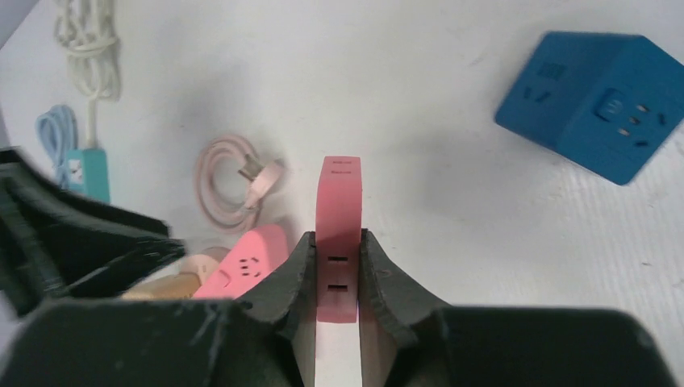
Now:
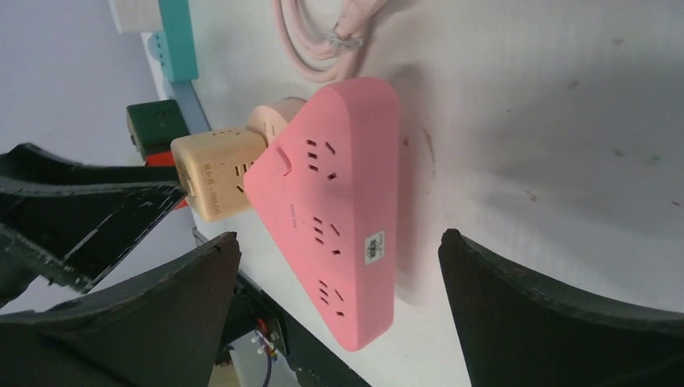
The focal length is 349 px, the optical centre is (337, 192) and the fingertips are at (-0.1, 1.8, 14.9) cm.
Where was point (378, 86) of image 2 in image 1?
[273, 226]
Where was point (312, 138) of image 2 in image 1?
[243, 257]
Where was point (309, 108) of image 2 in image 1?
[241, 242]
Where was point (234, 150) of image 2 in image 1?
[178, 286]
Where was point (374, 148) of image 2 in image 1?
[276, 254]
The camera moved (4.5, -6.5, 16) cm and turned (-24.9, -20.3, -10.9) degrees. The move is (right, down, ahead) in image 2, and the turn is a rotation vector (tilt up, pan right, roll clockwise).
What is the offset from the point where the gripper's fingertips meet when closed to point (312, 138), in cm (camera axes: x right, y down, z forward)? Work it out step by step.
Match in image 1: (243, 257)
Lens distortion: small
With the camera's turn undone = (243, 257) rotated by (24.9, 20.3, 10.9) degrees = (374, 95)
Shift in x = 374 - 312 = 62 px
Pixels from centre = 374 - 337 = 37 px
Depth = (focal length × move right - pixels from centre × move ahead) / shift = (349 × 4.5 - 37 × 16) / 62 = (1570.5 - 592) / 62 = 978.5 / 62 = 15.8 cm
Right of the camera = (x - centre x) × depth / focal length = (312 - 337) × 15.8 / 349 = -1.1 cm
Down from the camera = (y - centre y) × depth / focal length = (138 - 192) × 15.8 / 349 = -2.4 cm
Offset = (right, down, depth) - fingertips = (-1.1, -2.4, 15.8) - (-0.1, 1.8, 14.9) = (-1.0, -4.2, 0.9) cm
Between the fingers? no
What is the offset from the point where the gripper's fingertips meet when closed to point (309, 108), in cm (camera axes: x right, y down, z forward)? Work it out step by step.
Match in image 1: (241, 242)
Lens distortion: small
With the camera's turn undone = (241, 242) rotated by (24.9, 20.3, 10.9) degrees = (374, 80)
Shift in x = 374 - 309 = 65 px
Pixels from centre = 374 - 337 = 37 px
Depth = (focal length × move right - pixels from centre × move ahead) / shift = (349 × 4.5 - 37 × 16) / 65 = (1570.5 - 592) / 65 = 978.5 / 65 = 15.1 cm
Right of the camera = (x - centre x) × depth / focal length = (309 - 337) × 15.1 / 349 = -1.2 cm
Down from the camera = (y - centre y) × depth / focal length = (108 - 192) × 15.1 / 349 = -3.6 cm
Offset = (right, down, depth) - fingertips = (-1.2, -3.6, 15.1) - (-0.1, 1.8, 14.9) = (-1.1, -5.4, 0.2) cm
Between the fingers? no
